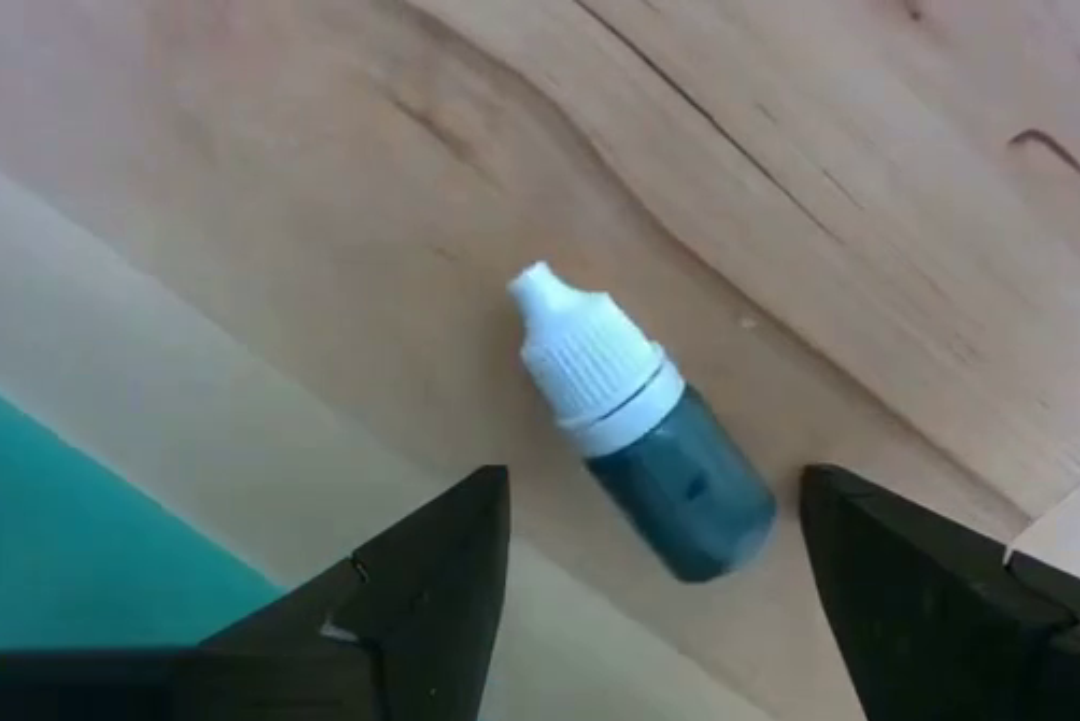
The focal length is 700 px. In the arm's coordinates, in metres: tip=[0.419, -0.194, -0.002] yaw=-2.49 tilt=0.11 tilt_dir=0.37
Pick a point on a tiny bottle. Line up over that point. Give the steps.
Tiny bottle: at (640, 440)
Going straight down, the gripper lands at: (672, 501)
Gap right in the picture: about -0.005 m
Gap up in the picture: about 0.015 m
Picture right, in the arm's axes = (cos(yaw), sin(yaw)) = (cos(-2.49), sin(-2.49)) = (-0.795, -0.606)
Picture up, in the arm's axes = (-sin(yaw), cos(yaw)) = (0.606, -0.795)
Move = gap right * picture right + gap up * picture up = -0.005 * (-0.795, -0.606) + 0.015 * (0.606, -0.795) = (0.013, -0.009) m
New position = tip + move = (0.419, -0.194) + (0.013, -0.009) = (0.432, -0.203) m
Length of the move = sqrt(0.013^2 + (-0.009)^2) = 0.016 m
Lined up already (within 0.02 m)? 0.016 < 0.02, so yes
